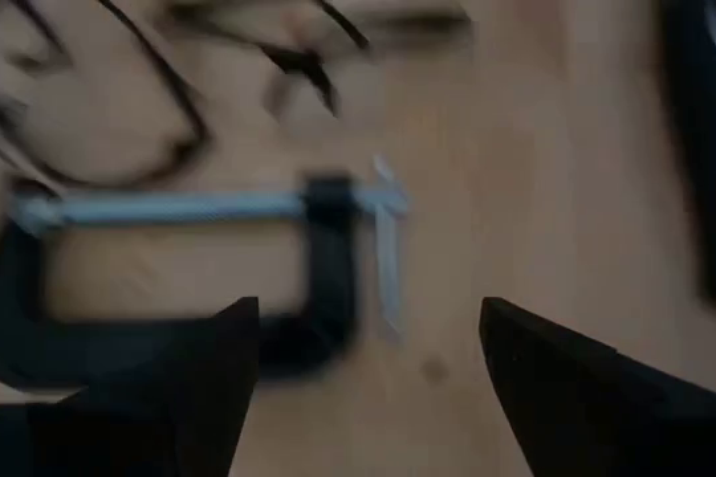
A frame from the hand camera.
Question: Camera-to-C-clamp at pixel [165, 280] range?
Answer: ~18.0 cm

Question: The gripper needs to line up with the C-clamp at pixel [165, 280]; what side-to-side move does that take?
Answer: 7.8 cm left

